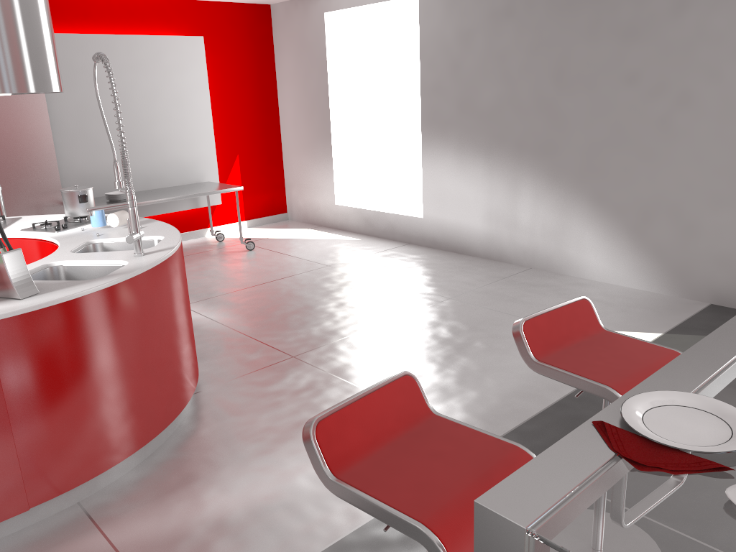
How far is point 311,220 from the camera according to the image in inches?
312

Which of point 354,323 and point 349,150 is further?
point 349,150

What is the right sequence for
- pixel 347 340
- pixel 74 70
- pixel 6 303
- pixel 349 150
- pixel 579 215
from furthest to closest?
pixel 349 150 > pixel 74 70 > pixel 579 215 > pixel 347 340 > pixel 6 303

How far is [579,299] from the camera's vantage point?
88.2 inches

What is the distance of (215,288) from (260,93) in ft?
10.5

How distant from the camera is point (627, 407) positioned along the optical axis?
1.16 metres

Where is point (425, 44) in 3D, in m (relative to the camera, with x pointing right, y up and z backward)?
(0.54, 2.18, -5.98)

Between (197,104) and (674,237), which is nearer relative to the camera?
(674,237)

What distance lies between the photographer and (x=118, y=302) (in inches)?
105

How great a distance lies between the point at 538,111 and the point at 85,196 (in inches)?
139

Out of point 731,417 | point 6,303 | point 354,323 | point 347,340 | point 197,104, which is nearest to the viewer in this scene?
point 731,417

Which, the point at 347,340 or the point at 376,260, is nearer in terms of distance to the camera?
the point at 347,340

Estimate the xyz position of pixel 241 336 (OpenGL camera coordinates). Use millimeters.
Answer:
(-866, -412, -4376)

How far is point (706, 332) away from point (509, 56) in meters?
2.73

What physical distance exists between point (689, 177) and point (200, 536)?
395 cm

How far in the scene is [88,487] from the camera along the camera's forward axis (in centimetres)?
267

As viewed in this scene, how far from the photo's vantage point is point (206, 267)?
6187 millimetres

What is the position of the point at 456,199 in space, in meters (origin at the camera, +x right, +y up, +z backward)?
(0.85, 0.74, -6.12)

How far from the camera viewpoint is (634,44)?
458 centimetres

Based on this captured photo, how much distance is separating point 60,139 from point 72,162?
238 mm

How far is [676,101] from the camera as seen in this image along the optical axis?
14.6 ft

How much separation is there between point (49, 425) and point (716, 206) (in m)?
4.26

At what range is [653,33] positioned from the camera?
14.6ft
